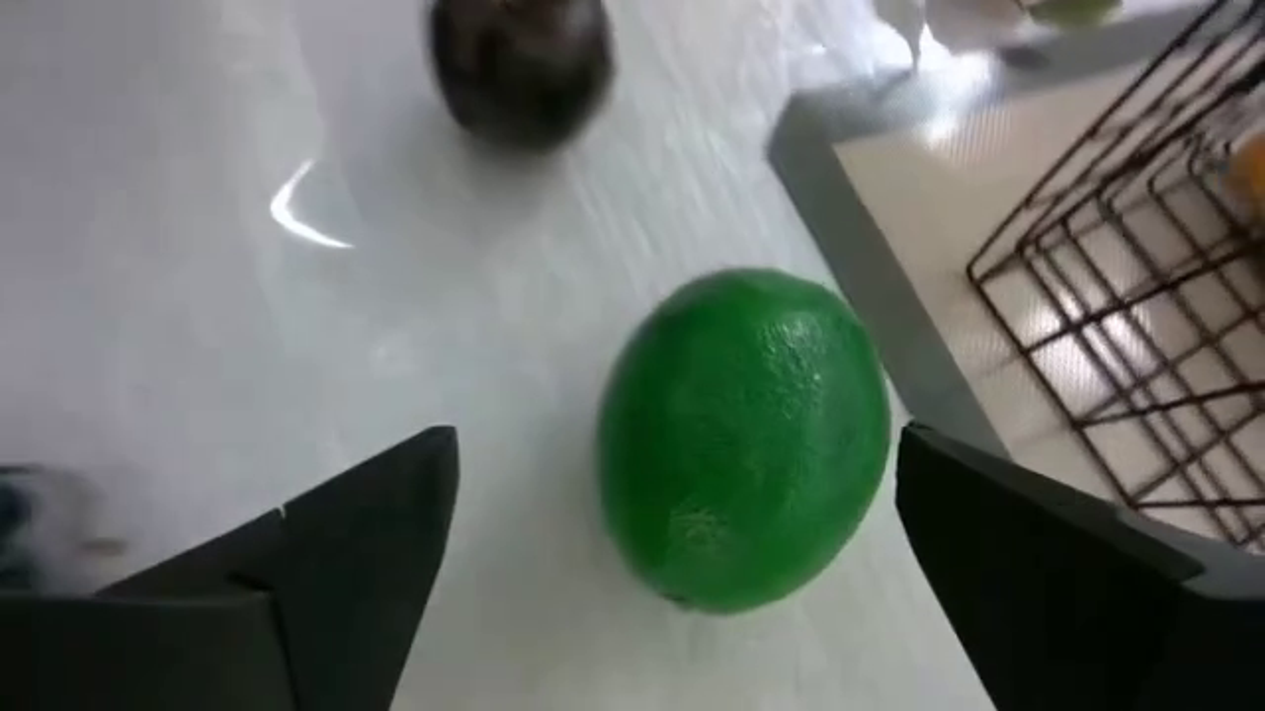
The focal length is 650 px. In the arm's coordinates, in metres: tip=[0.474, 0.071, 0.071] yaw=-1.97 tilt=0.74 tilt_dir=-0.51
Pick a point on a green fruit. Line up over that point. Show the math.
Green fruit: pixel (744, 439)
Spot straight below the gripper: (675, 483)
Gap right in the image ~ 0.013 m
Gap up in the image ~ 0.009 m
Image right, in the arm's axes = (cos(yaw), sin(yaw)) = (cos(-1.97), sin(-1.97)) = (-0.389, -0.921)
Image up, in the arm's axes = (-sin(yaw), cos(yaw)) = (0.921, -0.389)
Move = gap right * image right + gap up * image up = 0.013 * (-0.389, -0.921) + 0.009 * (0.921, -0.389) = (0.003, -0.015) m
New position = tip + move = (0.474, 0.071) + (0.003, -0.015) = (0.477, 0.056) m
Length of the move = sqrt(0.003**2 + (-0.015)**2) = 0.015 m
Already lined up (within 0.02 m)? 0.015 < 0.02, so yes
